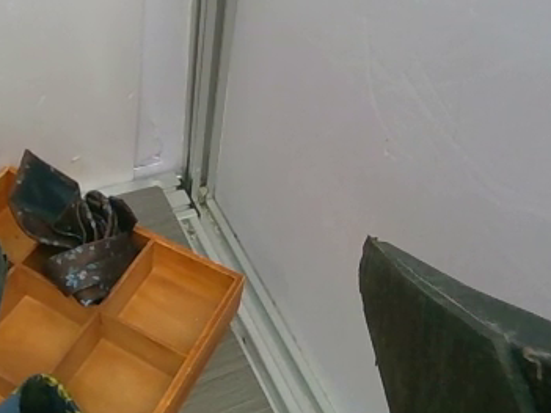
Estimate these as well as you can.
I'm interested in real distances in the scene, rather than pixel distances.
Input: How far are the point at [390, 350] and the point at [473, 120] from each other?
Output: 8.8in
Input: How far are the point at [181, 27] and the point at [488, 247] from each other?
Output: 13.6in
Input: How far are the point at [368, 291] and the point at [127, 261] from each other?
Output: 15.3in
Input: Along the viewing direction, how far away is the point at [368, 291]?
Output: 5.9in
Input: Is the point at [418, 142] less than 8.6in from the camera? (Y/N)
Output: N
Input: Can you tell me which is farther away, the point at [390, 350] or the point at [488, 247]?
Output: the point at [488, 247]
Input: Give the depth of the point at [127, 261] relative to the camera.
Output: 20.0in
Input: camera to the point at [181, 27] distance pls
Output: 21.9in
